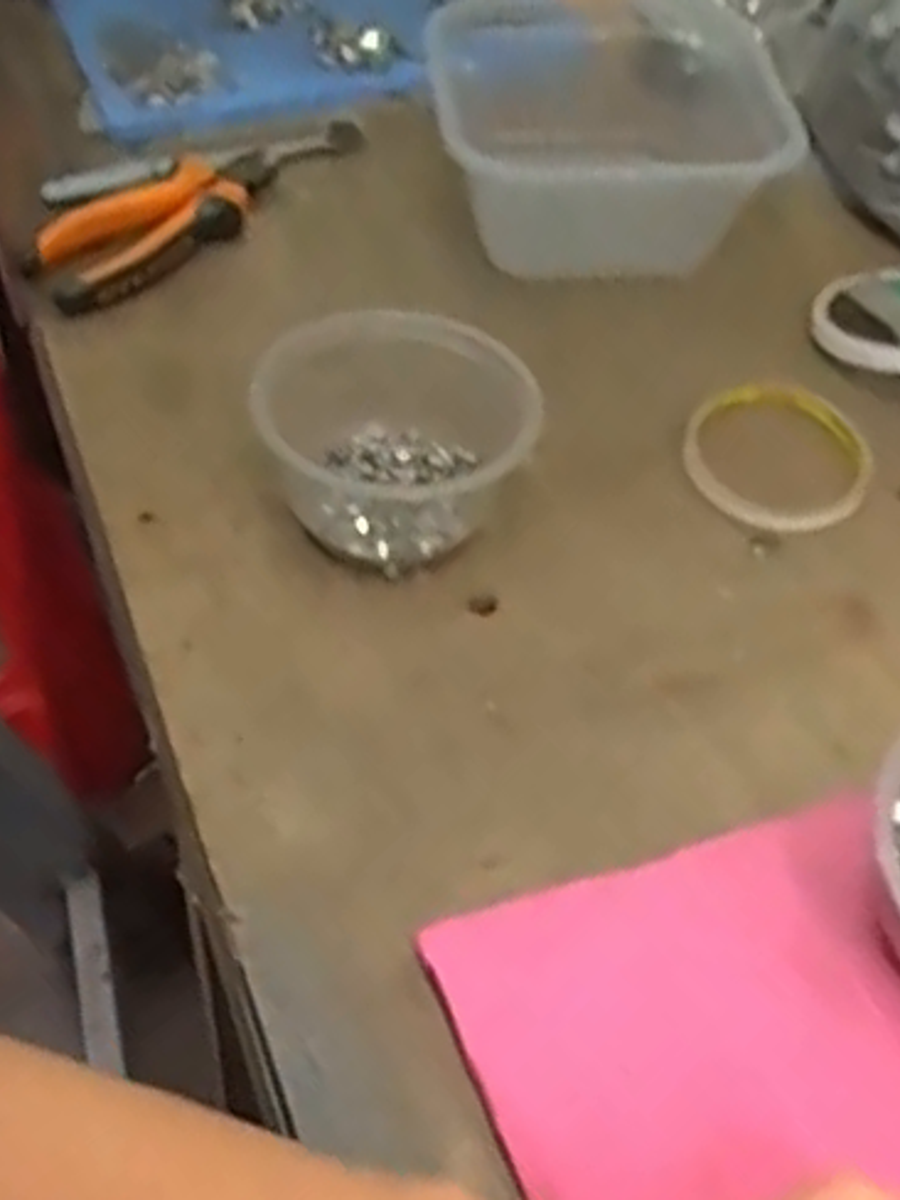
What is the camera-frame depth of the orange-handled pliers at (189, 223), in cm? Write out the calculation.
Opposite edges: (28, 275), (342, 120)
Real span across the line of sight ~ 18.3 cm
Apparent span = sqrt((342 - 28)**2 + (275 - 120)**2) = 350 px
Focal length ~ 1380 px
Distance = focal length * real span / apparent span = 1380 * 18.3 / 350 = 72.2 cm
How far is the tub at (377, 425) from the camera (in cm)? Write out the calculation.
Opposite edges: (249, 416), (544, 416)
Real span across the line of sight ~ 12.4 cm
Apparent span = 544 - 249 = 295 px
Distance = focal length * real span / apparent span = 1380 * 12.4 / 295 = 58.0 cm
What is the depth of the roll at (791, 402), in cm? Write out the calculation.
Opposite edges: (681, 457), (871, 457)
Real span across the line of sight ~ 8.7 cm
Apparent span = 871 - 681 = 190 px
Distance = focal length * real span / apparent span = 1380 * 8.7 / 190 = 63.2 cm
